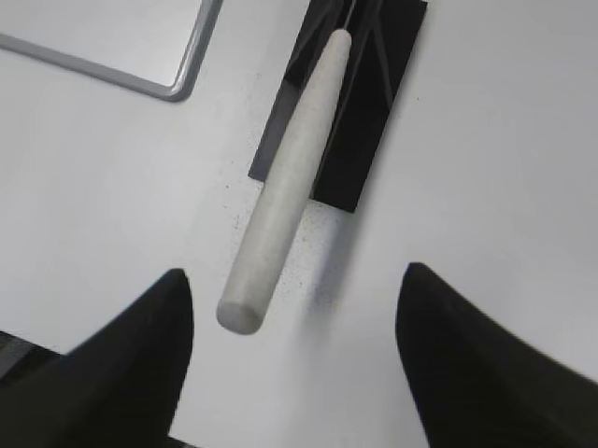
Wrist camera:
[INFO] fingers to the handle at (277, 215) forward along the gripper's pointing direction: 2.1in
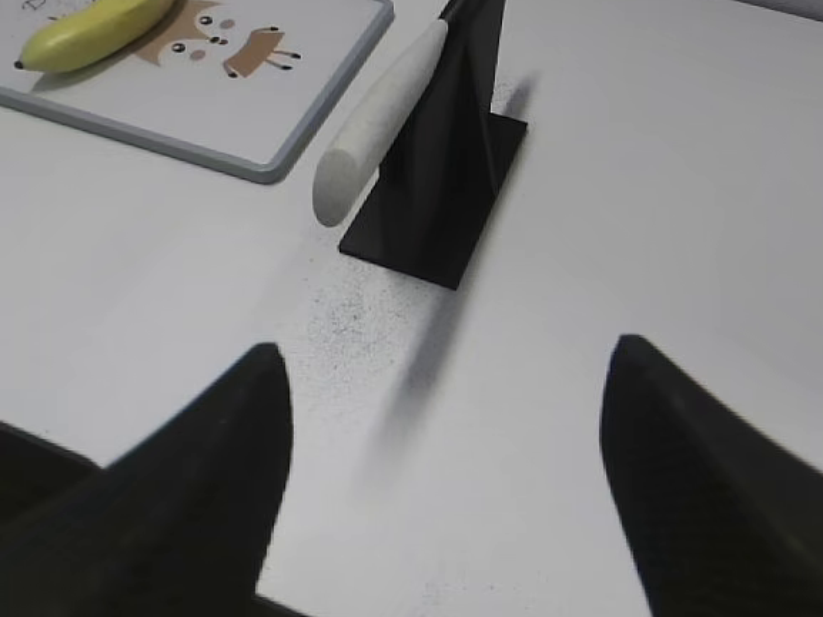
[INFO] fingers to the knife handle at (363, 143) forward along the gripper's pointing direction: 6.6in
